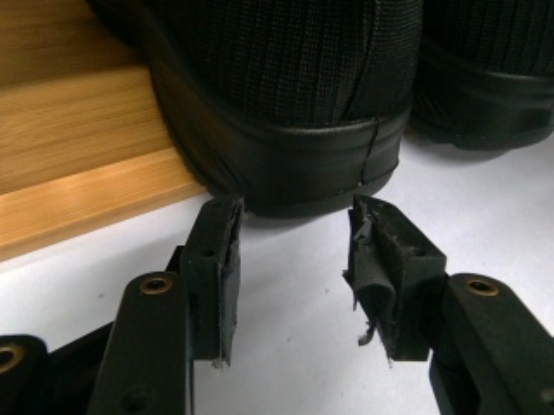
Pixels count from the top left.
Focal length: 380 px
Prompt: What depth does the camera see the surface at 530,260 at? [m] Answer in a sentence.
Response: Measured from the camera, the surface at 530,260 is 0.173 m away.

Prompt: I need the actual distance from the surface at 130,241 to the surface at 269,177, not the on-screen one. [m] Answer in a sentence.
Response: The actual distance between the surface at 130,241 and the surface at 269,177 is close to 0.059 m.

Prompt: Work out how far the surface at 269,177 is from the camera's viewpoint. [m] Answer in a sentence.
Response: Along the camera's viewing axis, the surface at 269,177 is 0.122 m out.

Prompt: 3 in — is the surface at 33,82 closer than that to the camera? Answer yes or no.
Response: no

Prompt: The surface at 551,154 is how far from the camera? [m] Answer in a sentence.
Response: The surface at 551,154 appears at a camera distance of 0.219 m.

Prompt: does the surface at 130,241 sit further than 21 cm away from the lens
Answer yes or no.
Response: no

